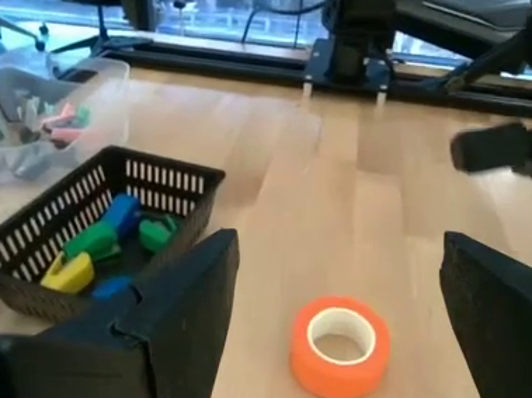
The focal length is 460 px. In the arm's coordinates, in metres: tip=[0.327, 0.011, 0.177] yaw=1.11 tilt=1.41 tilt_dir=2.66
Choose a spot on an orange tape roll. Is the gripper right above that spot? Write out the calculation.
Orange tape roll: pixel (338, 379)
Spot straight below the gripper: below the picture
Error right in the picture ≈ 0.033 m
Error up in the picture ≈ 0.087 m
Picture right, in the arm's axes = (cos(yaw), sin(yaw)) = (cos(1.11), sin(1.11)) = (0.445, 0.896)
Picture up, in the arm's axes = (-sin(yaw), cos(yaw)) = (-0.896, 0.445)
Move = error right × picture right + error up × picture up = 0.033 × (0.445, 0.896) + 0.087 × (-0.896, 0.445) = (-0.063, 0.068) m
New position = tip + move = (0.327, 0.011) + (-0.063, 0.068) = (0.264, 0.079) m
Length of the move = √((-0.063)² + 0.068²) = 0.093 m
Lined up (within 0.02 m)? 0.093 ≥ 0.02, so no
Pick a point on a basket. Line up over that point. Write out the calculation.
Basket: pixel (173, 185)
Spot straight below the gripper: below the picture
Error right in the picture ≈ -0.101 m
Error up in the picture ≈ 0.248 m
Picture right, in the arm's axes = (cos(yaw), sin(yaw)) = (cos(1.11), sin(1.11)) = (0.445, 0.896)
Picture up, in the arm's axes = (-sin(yaw), cos(yaw)) = (-0.896, 0.445)
Move = error right × picture right + error up × picture up = -0.101 × (0.445, 0.896) + 0.248 × (-0.896, 0.445) = (-0.267, 0.020) m
New position = tip + move = (0.327, 0.011) + (-0.267, 0.020) = (0.060, 0.031) m
Length of the move = √((-0.267)² + 0.020²) = 0.268 m
Lined up already (within 0.02 m)? 0.268 ≥ 0.02, so no
